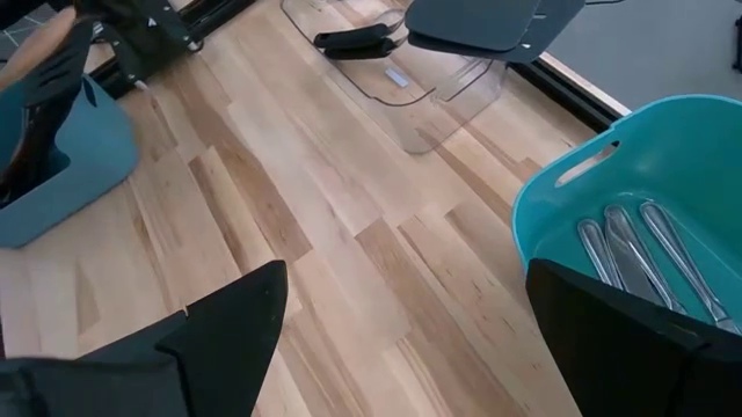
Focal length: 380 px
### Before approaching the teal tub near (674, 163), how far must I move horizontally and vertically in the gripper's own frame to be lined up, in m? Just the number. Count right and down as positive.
0.242, 0.021

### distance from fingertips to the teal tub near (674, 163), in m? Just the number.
0.325

